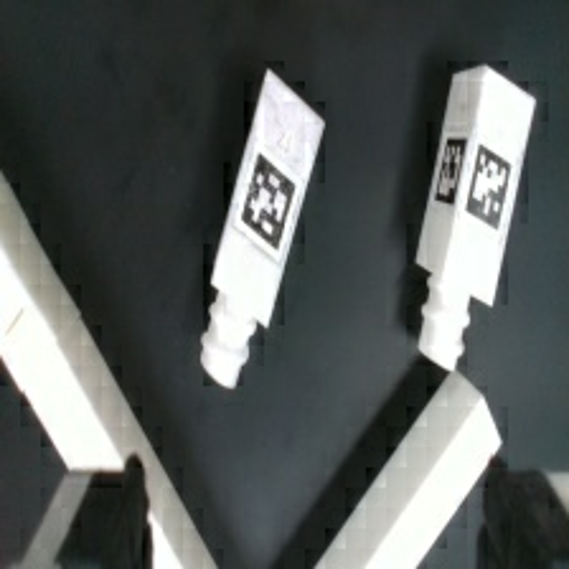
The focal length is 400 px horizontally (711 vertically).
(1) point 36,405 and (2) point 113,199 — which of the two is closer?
(1) point 36,405

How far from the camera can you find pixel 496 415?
0.25 m

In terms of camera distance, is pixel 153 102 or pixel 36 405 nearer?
pixel 36 405

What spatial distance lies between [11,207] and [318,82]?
0.507 ft

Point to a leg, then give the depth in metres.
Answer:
(267, 191), 0.186 metres

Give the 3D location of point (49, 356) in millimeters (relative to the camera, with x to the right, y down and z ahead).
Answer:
(-105, 19, 178)

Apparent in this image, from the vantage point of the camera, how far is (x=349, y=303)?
8.93 inches

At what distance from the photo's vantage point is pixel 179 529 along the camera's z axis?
0.21 m

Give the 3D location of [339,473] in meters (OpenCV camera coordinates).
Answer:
(0.030, 0.064, 0.235)

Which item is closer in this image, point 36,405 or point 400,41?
point 36,405

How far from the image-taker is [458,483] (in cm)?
21.6

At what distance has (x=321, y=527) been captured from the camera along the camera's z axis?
0.775 feet

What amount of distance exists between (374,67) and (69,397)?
0.18 metres

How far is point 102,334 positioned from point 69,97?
0.07 metres

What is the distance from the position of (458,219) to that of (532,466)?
121 millimetres

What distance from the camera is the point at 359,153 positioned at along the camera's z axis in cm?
21.9

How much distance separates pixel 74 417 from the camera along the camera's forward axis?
182mm

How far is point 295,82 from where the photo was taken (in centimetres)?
21.1
